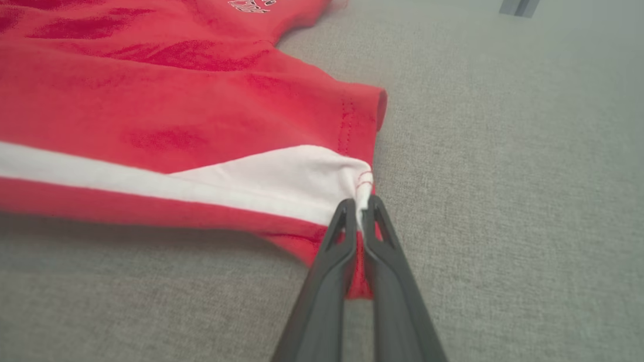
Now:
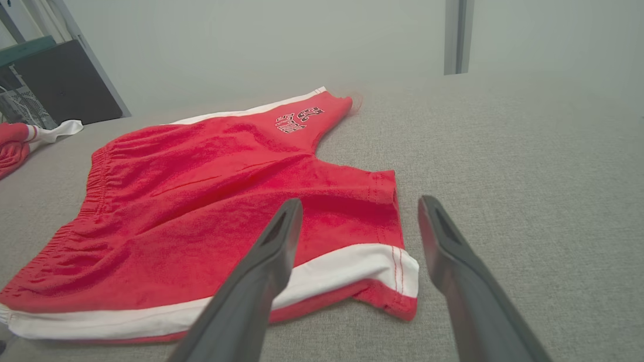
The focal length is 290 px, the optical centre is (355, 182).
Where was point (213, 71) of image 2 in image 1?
out of view
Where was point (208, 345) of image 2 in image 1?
on the gripper
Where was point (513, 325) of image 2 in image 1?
on the gripper
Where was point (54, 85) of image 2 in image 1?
out of view
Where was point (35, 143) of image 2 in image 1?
out of view
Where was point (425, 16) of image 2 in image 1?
out of view
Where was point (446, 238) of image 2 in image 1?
on the gripper
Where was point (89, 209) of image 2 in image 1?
out of view
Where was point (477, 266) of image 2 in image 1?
on the gripper
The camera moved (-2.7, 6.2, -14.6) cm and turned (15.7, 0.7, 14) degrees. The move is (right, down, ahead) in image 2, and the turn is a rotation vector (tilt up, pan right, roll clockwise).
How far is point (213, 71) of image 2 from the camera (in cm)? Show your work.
Same point in image 1: out of view, so can't triangulate
Depth ≈ 79.4 cm
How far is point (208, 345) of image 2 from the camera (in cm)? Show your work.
Same point in image 1: it moves with the camera, so can't triangulate
Depth ≈ 5.7 cm
